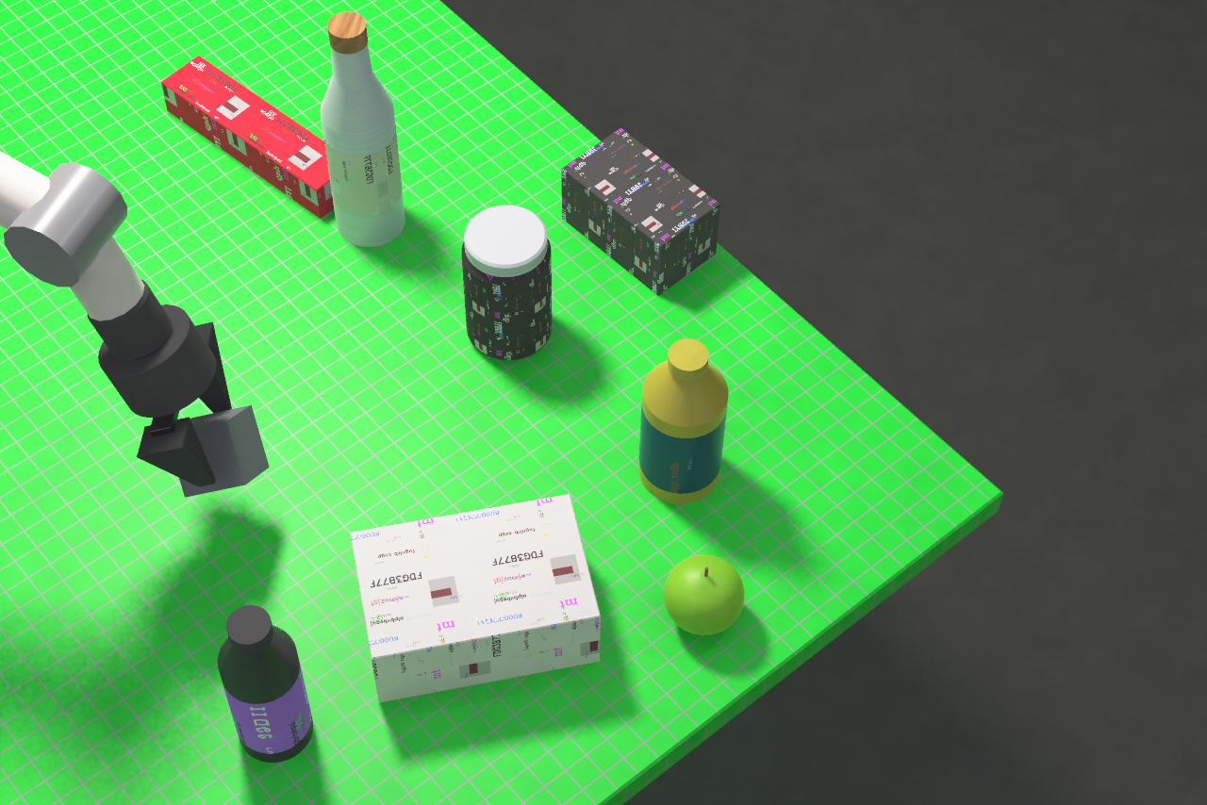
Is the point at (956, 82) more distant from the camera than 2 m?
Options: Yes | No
Yes
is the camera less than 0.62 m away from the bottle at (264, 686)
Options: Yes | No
No
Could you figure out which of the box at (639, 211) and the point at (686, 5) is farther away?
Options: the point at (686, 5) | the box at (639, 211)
the point at (686, 5)
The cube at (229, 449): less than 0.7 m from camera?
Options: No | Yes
No
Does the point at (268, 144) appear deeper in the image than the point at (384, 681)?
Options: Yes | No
Yes
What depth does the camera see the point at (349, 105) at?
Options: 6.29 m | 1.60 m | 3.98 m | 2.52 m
1.60 m
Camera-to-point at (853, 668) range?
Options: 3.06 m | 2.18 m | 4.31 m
2.18 m
